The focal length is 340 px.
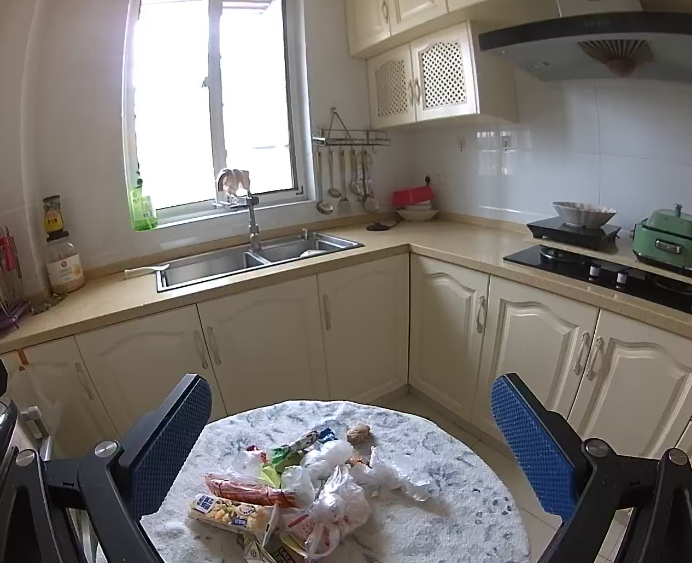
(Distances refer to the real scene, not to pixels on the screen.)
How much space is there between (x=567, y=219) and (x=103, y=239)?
6.200 ft

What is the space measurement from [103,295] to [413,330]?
128.2 centimetres

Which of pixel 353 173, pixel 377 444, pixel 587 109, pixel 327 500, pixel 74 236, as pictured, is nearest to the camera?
pixel 327 500

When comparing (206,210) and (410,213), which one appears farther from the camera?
(410,213)

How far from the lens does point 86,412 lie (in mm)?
818

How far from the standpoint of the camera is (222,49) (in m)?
1.430

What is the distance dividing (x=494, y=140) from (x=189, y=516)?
1820 millimetres

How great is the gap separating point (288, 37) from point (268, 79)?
0.313 meters

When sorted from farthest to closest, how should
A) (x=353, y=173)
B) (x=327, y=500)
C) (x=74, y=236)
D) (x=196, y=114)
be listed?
1. (x=353, y=173)
2. (x=196, y=114)
3. (x=74, y=236)
4. (x=327, y=500)

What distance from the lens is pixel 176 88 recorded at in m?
1.361

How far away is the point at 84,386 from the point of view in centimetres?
80.5

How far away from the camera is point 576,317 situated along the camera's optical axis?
0.808 metres

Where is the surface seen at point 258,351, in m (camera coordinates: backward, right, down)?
(-1.119, -0.303, 0.241)

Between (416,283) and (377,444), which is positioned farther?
(416,283)

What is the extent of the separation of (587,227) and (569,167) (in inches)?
18.70

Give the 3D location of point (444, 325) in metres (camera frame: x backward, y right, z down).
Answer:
(-1.313, 0.395, 0.179)

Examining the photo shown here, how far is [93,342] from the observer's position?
806mm

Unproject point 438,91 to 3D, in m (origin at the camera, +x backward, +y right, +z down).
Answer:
(-1.358, 0.431, -0.891)

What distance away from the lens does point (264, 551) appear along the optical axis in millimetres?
268

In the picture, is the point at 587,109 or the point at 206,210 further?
the point at 206,210

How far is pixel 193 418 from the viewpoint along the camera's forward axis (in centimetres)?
9.9

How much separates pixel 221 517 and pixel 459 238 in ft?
4.434

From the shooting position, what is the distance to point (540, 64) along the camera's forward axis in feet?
3.073
